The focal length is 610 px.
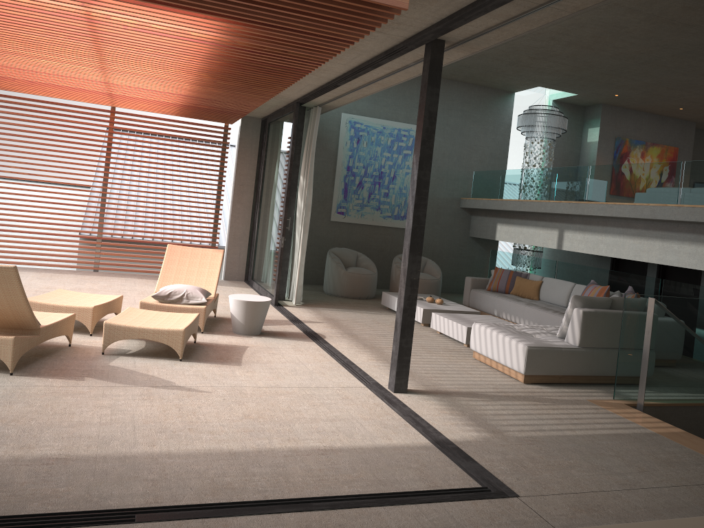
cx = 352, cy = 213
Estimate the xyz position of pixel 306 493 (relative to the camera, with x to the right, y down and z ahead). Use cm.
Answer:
(-24, 145, 313)

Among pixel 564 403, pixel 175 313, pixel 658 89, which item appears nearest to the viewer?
pixel 564 403

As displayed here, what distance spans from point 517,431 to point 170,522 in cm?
264

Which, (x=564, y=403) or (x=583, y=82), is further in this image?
(x=583, y=82)

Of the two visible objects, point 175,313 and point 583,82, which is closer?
point 175,313

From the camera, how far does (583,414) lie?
5001 millimetres

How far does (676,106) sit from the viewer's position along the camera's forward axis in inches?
490

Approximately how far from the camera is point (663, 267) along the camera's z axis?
394 inches

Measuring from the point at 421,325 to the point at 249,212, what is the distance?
164 inches

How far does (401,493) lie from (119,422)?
6.01 ft

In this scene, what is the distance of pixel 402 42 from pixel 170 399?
3.39m

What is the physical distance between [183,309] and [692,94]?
10003 millimetres

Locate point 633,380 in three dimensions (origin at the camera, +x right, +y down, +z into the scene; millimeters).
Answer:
(2608, 1552, 5629)

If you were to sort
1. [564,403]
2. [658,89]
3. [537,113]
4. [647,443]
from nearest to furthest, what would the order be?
[647,443], [564,403], [658,89], [537,113]

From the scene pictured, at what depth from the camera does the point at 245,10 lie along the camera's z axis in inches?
168

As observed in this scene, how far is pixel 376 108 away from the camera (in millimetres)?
11724

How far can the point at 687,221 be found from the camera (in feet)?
24.5

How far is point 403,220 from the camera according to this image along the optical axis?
12.0 m

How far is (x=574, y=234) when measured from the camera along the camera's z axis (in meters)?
9.56

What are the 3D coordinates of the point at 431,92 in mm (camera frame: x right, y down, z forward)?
(657, -997, 5024)

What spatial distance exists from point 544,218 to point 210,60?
657cm

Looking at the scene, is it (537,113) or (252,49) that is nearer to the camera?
(252,49)

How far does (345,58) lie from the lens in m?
6.02
